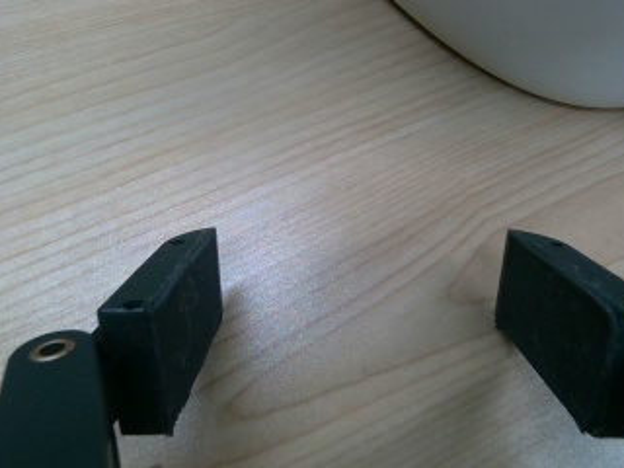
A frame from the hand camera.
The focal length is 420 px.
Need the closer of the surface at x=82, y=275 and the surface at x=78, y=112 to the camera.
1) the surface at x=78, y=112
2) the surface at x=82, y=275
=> 2)
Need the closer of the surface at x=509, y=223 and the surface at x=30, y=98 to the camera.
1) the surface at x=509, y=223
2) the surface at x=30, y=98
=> 1)
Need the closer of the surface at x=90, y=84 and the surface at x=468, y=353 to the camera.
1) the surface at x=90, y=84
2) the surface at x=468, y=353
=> 2)
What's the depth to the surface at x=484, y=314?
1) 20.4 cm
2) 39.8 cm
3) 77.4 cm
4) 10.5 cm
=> 4)
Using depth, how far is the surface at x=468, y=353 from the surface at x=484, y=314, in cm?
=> 1.1 cm.
